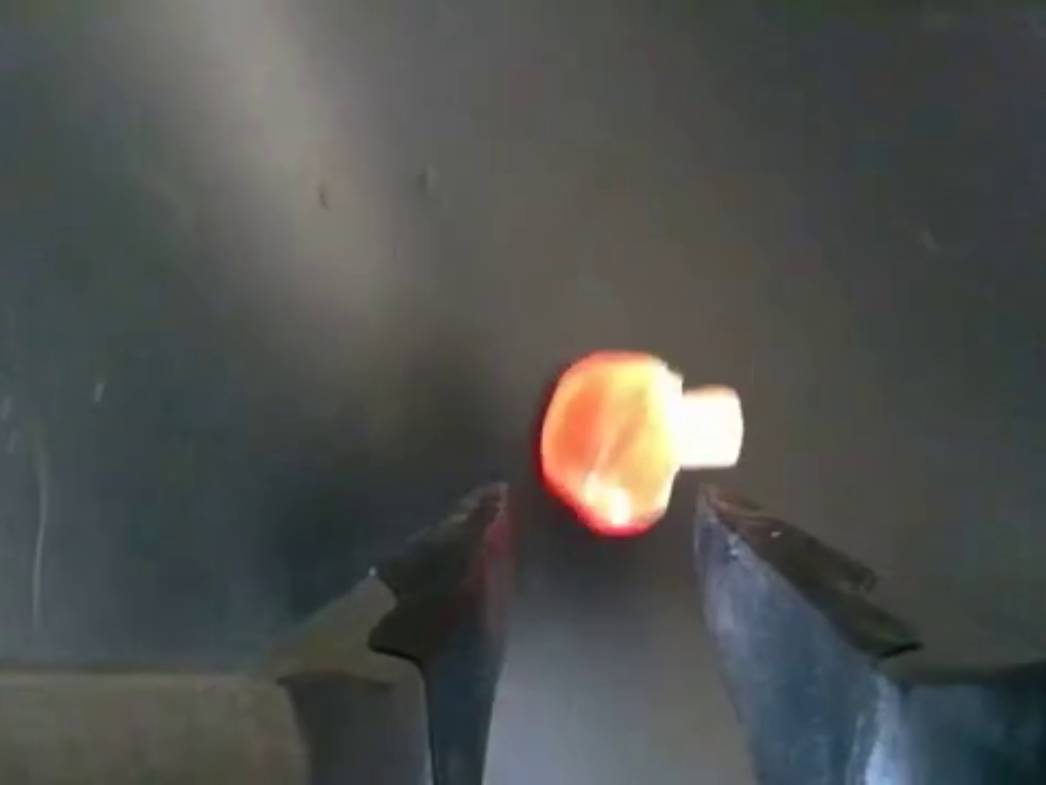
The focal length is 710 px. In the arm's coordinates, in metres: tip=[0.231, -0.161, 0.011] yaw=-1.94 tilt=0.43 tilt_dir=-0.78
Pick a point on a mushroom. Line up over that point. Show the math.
Mushroom: pixel (633, 443)
Spot straight below the gripper: (592, 512)
Gap right in the picture ≈ 0.006 m
Gap up in the picture ≈ 0.011 m
Picture right, in the arm's axes = (cos(yaw), sin(yaw)) = (cos(-1.94), sin(-1.94)) = (-0.361, -0.933)
Picture up, in the arm's axes = (-sin(yaw), cos(yaw)) = (0.933, -0.361)
Move = gap right * picture right + gap up * picture up = 0.006 * (-0.361, -0.933) + 0.011 * (0.933, -0.361) = (0.008, -0.010) m
New position = tip + move = (0.231, -0.161) + (0.008, -0.010) = (0.239, -0.171) m
Distance to move = sqrt(0.008^2 + (-0.010)^2) = 0.013 m
Lined up before the move (within 0.02 m)? 0.013 < 0.02, so yes
